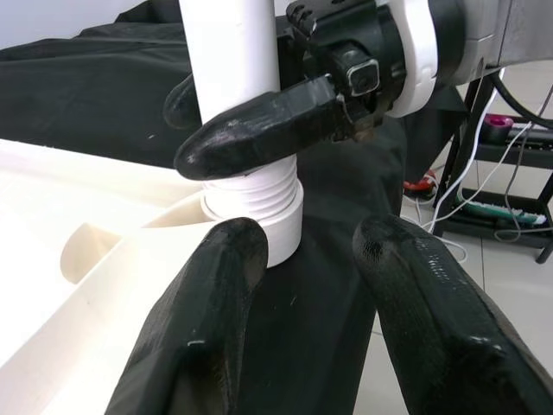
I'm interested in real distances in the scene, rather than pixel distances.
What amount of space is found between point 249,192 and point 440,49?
0.314 ft

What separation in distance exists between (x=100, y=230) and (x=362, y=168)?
186 mm

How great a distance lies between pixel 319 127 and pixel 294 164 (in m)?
0.036

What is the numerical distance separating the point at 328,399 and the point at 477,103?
2.435ft

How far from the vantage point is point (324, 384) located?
0.515 ft

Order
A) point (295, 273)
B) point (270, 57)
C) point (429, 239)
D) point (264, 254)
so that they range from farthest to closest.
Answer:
1. point (295, 273)
2. point (270, 57)
3. point (264, 254)
4. point (429, 239)

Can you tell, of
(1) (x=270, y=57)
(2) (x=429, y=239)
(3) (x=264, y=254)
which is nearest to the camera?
(2) (x=429, y=239)

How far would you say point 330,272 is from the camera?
200 millimetres

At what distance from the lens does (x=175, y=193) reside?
0.187 meters

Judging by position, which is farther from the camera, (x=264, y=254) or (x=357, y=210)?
(x=357, y=210)

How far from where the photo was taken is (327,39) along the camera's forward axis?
13.3 centimetres

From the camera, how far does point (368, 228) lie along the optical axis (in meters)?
0.092

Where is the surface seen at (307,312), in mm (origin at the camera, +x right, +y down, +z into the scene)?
(14, 56, 183)

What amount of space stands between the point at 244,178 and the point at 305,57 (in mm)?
57

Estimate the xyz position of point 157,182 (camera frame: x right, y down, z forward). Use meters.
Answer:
(-0.065, -0.012, 0.186)

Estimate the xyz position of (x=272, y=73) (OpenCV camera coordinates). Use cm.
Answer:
(-0.3, -5.5, 14.6)

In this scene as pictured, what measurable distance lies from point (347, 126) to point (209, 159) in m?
0.055

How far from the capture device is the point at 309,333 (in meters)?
0.174

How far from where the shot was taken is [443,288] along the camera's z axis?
6.1cm

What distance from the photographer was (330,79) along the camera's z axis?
135mm

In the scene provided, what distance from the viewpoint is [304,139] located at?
0.440ft

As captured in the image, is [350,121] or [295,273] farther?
[295,273]

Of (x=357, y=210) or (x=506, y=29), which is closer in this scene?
(x=506, y=29)
